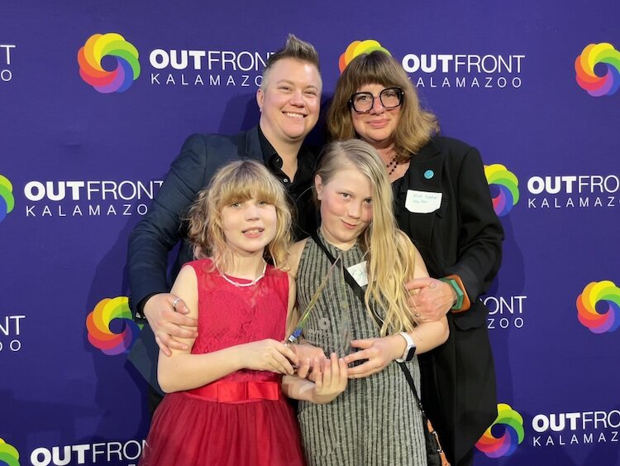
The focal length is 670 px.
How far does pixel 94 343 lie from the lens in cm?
295

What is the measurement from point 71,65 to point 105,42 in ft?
0.57

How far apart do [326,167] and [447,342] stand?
792 mm

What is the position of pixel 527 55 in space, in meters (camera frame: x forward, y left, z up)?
(3.17, -1.03, 0.84)

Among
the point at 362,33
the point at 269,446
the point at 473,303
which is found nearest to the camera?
the point at 269,446

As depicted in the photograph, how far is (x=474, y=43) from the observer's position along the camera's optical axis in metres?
3.13

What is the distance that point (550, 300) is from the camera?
3.24 meters

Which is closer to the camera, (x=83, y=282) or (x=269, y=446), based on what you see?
(x=269, y=446)

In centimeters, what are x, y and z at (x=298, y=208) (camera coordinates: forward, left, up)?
(254, 5, 9)

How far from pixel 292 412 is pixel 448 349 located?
2.10ft

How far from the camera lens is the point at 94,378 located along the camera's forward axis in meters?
2.96

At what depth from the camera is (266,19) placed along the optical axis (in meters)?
2.98

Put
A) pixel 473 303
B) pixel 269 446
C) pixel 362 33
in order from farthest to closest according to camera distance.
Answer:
pixel 362 33 > pixel 473 303 > pixel 269 446

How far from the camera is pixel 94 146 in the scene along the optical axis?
9.44 ft

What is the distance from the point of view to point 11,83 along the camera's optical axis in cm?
279

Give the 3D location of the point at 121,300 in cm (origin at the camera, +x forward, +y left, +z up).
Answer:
(297, 84, -30)

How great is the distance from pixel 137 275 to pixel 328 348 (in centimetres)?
70

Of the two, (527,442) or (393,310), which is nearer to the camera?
(393,310)

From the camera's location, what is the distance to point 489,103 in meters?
3.17

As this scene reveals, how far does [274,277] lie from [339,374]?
17.2 inches

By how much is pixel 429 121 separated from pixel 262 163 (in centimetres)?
67

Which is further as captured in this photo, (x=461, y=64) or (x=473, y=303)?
(x=461, y=64)

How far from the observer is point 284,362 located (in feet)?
6.47
